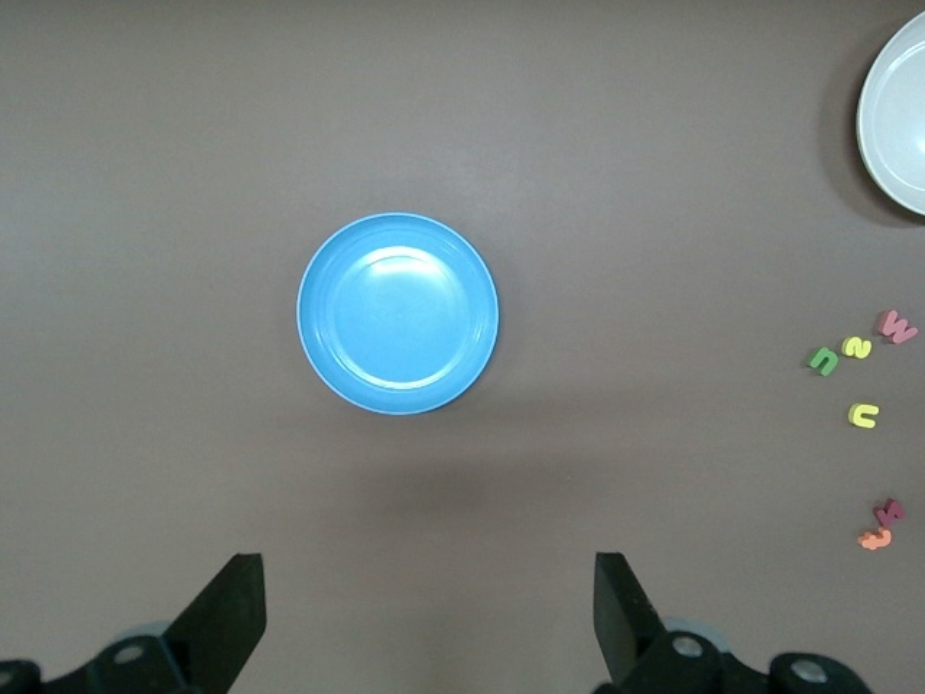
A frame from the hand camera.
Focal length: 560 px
> Tell me how much farther the gripper must advance to line up with the blue plate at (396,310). (Unit: centimeters) Number only.
40.4
> In the wrist camera image, what side-to-side and up-down translation aligns the tool tip with the blue plate in centimeters?
left: 6.1, up: 7.0
